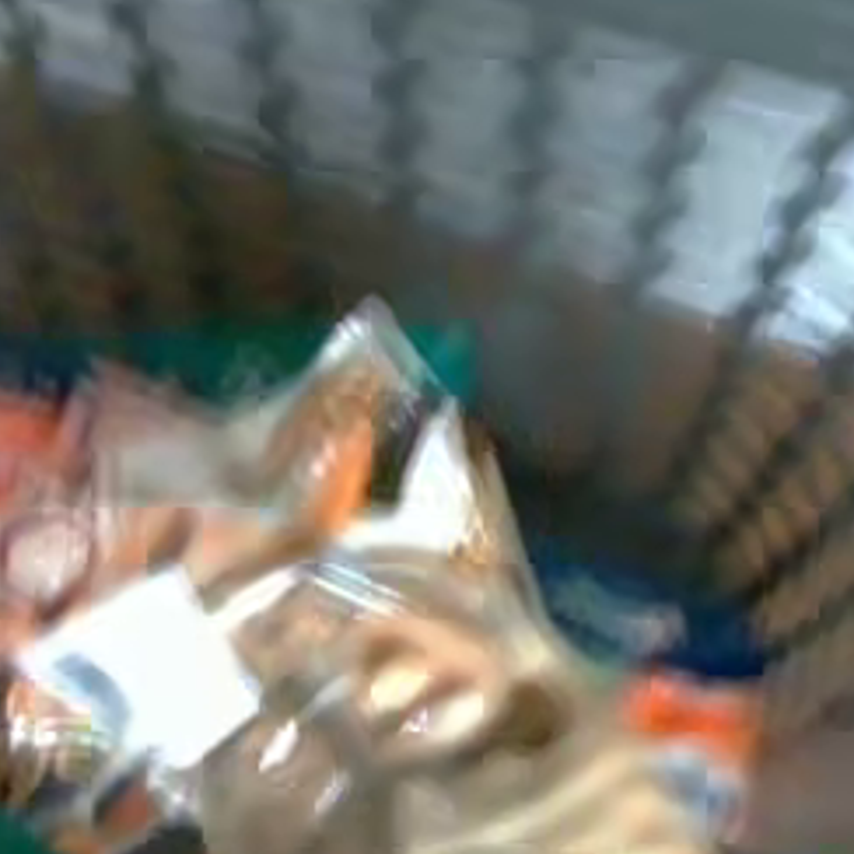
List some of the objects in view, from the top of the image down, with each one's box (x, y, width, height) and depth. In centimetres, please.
- dark blue packet: [528, 539, 238, 143], 34.8 cm
- red packet: [623, 668, 137, 172], 34.6 cm

